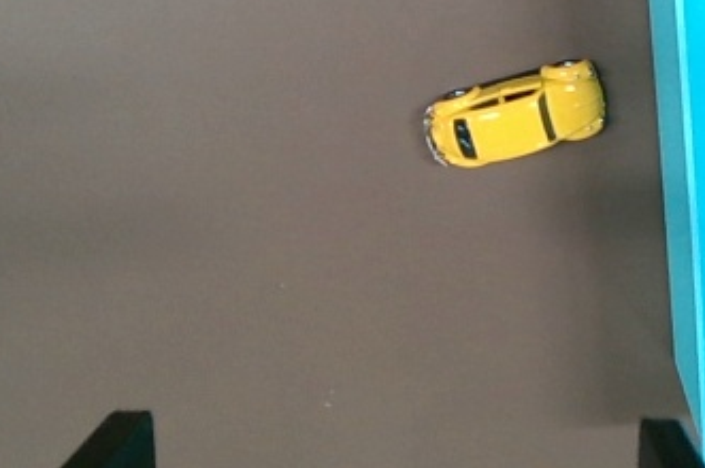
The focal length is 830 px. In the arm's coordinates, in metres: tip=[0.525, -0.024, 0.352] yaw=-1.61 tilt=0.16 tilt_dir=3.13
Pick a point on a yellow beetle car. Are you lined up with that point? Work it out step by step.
Yellow beetle car: at (512, 115)
Where the gripper would land: (431, 70)
Error right in the picture ≈ 0.047 m
Error up in the picture ≈ -0.022 m
Picture right, in the arm's axes = (cos(yaw), sin(yaw)) = (cos(-1.61), sin(-1.61)) = (-0.039, -0.999)
Picture up, in the arm's axes = (-sin(yaw), cos(yaw)) = (0.999, -0.039)
Move = error right × picture right + error up × picture up = 0.047 × (-0.039, -0.999) + (-0.022) × (0.999, -0.039) = (-0.024, -0.046) m
New position = tip + move = (0.525, -0.024) + (-0.024, -0.046) = (0.501, -0.070) m
Length of the move = √((-0.024)² + (-0.046)²) = 0.052 m
Lined up (within 0.02 m)? 0.052 ≥ 0.02, so no
